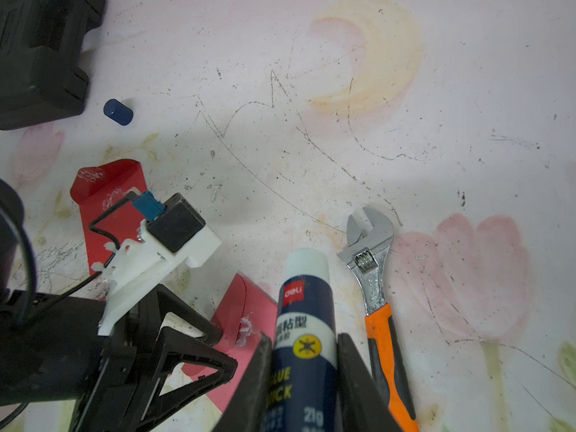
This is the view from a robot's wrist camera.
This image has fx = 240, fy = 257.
<question>What distance is the point at (x=150, y=179) from the camera at in inches? Tell me briefly.</question>
<answer>Estimated at 13.1 in.</answer>
<question>Distance from camera to the point at (x=26, y=210) minus distance to the point at (x=309, y=93): what is it in inches? Tell me briefly.</question>
<answer>Approximately 4.4 in.</answer>
<question>How much farther from the viewer is the point at (x=28, y=225) than the point at (x=418, y=317) in inches? Tell me briefly.</question>
<answer>Around 7.2 in deeper.</answer>
<question>In this picture, how far from the camera is the point at (x=82, y=74) in inches? Tell me briefly.</question>
<answer>Maybe 15.6 in.</answer>
<question>How far from the camera would you say the point at (x=571, y=85) is in inches? Answer in a sentence.</question>
<answer>It's roughly 7.9 in from the lens.</answer>
<question>Measure the straight-line distance from the point at (x=309, y=93) to the point at (x=571, y=85). (in inches) Tell me briefly.</question>
<answer>9.7 in</answer>
<question>Estimate, in the real 3D scene, the distance from the point at (x=26, y=210) to the point at (x=150, y=179). (in inches) Tell me briefly.</question>
<answer>Best guess: 9.1 in.</answer>
